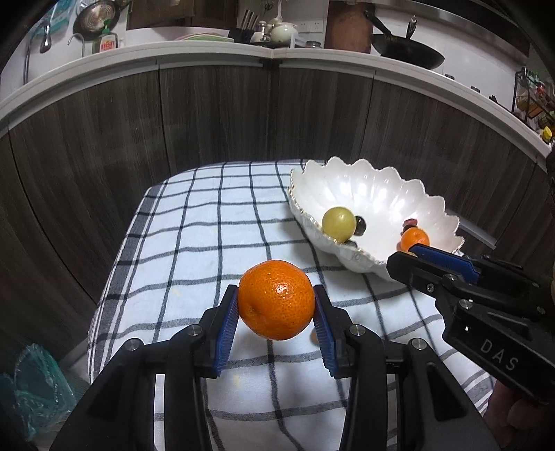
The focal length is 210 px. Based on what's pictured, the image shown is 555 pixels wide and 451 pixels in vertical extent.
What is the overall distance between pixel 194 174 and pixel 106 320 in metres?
0.353

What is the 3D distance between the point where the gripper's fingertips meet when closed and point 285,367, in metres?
0.089

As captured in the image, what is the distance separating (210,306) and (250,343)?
59 mm

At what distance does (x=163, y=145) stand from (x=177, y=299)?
44.9 cm

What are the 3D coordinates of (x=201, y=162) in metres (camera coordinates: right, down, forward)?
(-0.230, -0.228, 0.612)

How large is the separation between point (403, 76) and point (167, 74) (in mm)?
633

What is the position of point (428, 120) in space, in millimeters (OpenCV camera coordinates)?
(435, -326, 421)

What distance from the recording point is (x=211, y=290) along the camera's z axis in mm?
225

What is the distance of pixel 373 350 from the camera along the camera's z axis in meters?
0.064

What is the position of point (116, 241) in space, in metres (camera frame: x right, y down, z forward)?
(-0.436, 0.015, 0.469)

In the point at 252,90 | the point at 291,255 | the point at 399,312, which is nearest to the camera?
the point at 399,312

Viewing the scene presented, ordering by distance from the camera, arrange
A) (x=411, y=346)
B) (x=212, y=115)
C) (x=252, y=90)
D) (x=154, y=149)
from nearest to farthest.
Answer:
(x=411, y=346)
(x=154, y=149)
(x=212, y=115)
(x=252, y=90)

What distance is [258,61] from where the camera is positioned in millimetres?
558

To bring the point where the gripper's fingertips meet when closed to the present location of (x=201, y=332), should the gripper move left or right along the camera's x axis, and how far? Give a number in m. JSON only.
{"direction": "left", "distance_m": 0.029}

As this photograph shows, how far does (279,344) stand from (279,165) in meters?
0.402

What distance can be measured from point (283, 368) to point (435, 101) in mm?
690

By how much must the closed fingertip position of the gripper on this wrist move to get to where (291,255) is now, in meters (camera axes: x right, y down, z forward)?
(0.023, -0.009, 0.147)

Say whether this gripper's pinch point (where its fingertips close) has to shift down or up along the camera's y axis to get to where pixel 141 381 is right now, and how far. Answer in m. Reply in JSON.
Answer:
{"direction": "down", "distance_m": 0.016}

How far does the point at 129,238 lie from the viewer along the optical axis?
0.267 meters

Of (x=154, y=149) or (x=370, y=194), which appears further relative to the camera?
(x=154, y=149)

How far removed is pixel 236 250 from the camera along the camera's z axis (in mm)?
276

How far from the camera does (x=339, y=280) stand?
0.250 m

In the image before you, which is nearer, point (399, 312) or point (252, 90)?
point (399, 312)

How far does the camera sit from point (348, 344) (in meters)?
0.073

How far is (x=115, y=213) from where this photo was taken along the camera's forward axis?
0.438 m

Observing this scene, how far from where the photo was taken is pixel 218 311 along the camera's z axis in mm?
92
